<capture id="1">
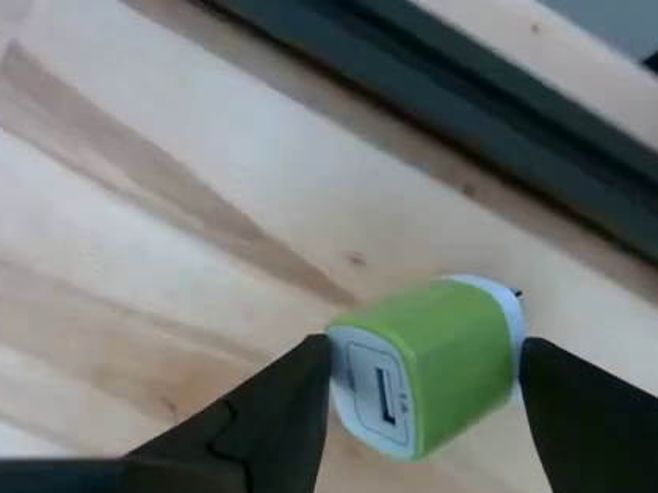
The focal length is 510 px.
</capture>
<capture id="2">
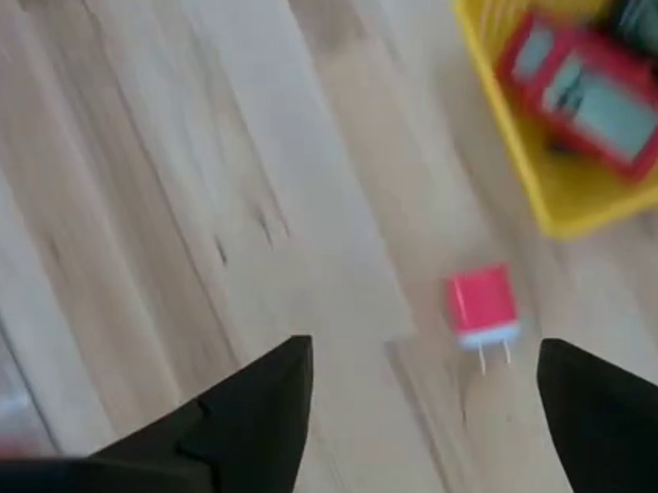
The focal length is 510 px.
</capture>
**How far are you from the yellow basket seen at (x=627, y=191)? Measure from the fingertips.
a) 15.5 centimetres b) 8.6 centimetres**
a) 15.5 centimetres

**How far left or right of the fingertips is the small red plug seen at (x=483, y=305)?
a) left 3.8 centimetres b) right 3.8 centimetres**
b) right 3.8 centimetres

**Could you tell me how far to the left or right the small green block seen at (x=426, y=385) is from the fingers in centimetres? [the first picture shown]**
Left 0.2 centimetres.

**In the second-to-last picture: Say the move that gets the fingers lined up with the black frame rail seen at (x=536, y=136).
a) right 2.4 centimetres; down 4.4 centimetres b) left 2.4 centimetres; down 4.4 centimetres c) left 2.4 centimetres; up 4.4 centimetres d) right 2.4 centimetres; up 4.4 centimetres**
d) right 2.4 centimetres; up 4.4 centimetres

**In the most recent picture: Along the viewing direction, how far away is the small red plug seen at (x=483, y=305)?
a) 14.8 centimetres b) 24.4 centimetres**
b) 24.4 centimetres

